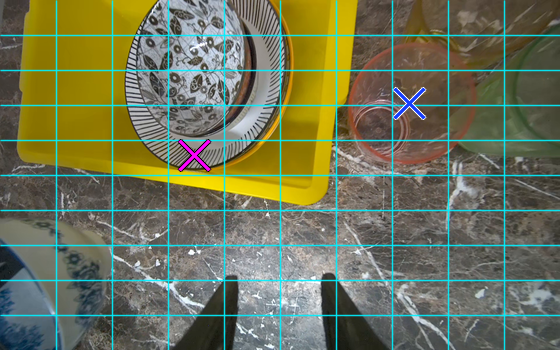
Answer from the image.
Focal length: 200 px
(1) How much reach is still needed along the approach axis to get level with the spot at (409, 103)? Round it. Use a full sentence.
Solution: Along where the gripper points, the separation between its tips and the spot at (409, 103) is 16 cm.
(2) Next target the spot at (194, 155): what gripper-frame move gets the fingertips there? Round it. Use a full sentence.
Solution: My fingers reach the spot at (194, 155) once I move 10 cm to the left, 0 cm up and 15 cm forward.
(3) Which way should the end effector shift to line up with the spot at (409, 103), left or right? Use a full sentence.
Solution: Aligning the TCP with the spot at (409, 103) requires a shift to the right.
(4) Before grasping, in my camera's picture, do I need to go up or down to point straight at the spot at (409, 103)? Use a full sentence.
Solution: In the camera picture, the vertical way to aim at the spot at (409, 103) is up.
